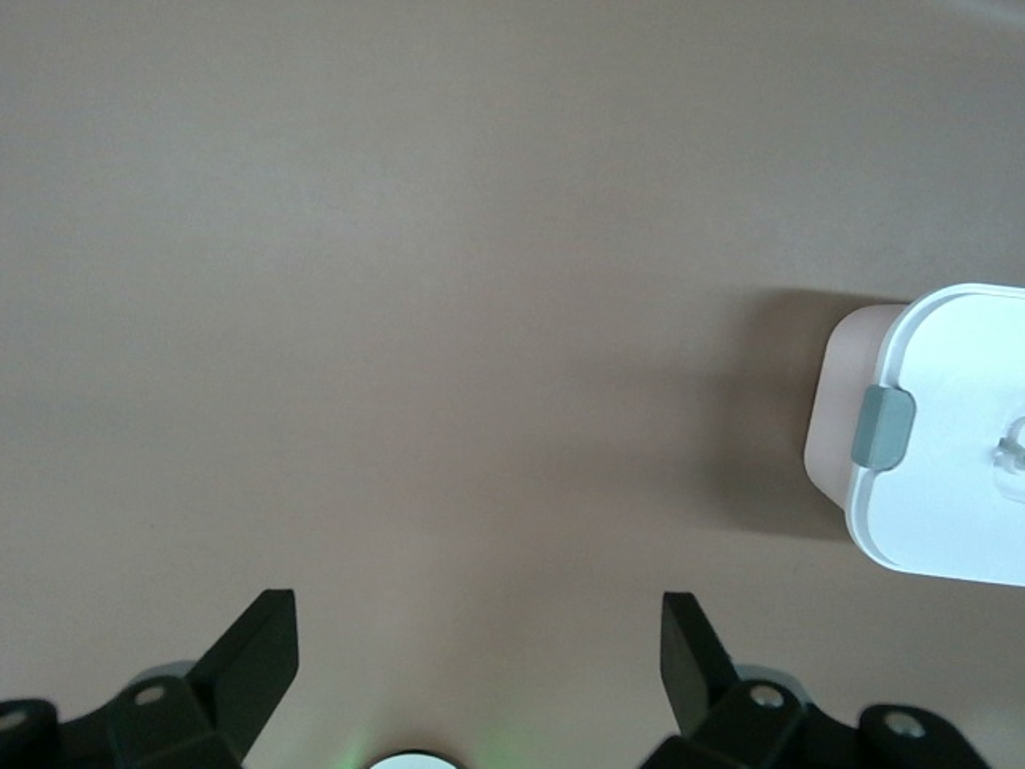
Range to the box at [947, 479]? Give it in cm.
roughly 49.1 cm
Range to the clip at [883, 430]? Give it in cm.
roughly 47.7 cm
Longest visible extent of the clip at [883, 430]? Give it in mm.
roughly 65 mm
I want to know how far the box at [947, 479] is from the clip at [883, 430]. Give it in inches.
roughly 2.9 in
